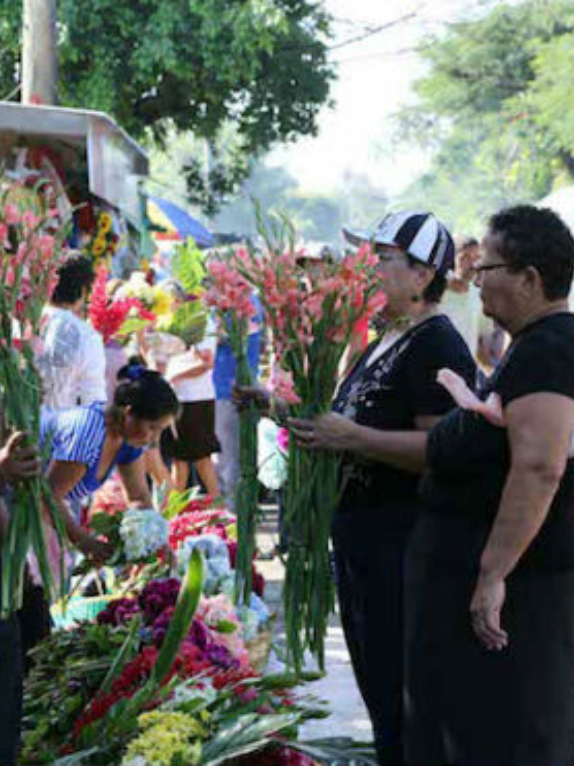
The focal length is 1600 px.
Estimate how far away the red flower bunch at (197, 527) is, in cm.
744.9
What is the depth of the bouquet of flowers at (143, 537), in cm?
628.9
